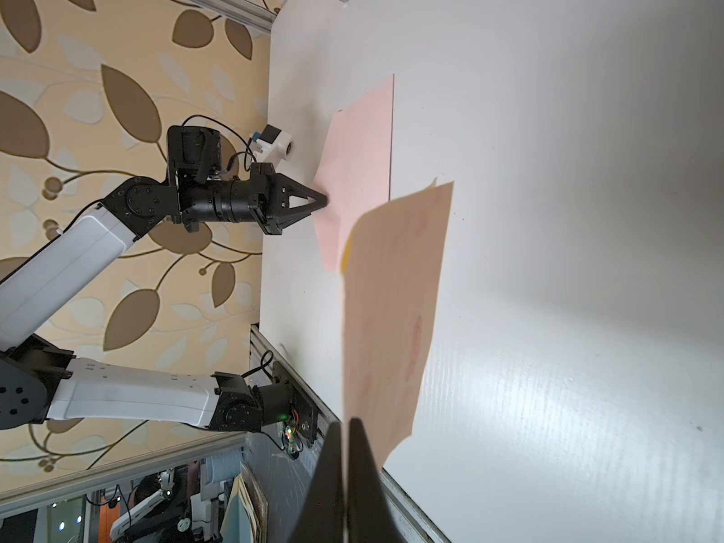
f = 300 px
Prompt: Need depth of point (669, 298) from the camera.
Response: Roughly 17 centimeters.

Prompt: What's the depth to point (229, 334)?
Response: Its depth is about 83 centimeters.

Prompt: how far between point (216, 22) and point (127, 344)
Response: It's about 73 centimeters.

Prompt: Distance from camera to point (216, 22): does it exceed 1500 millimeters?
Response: No

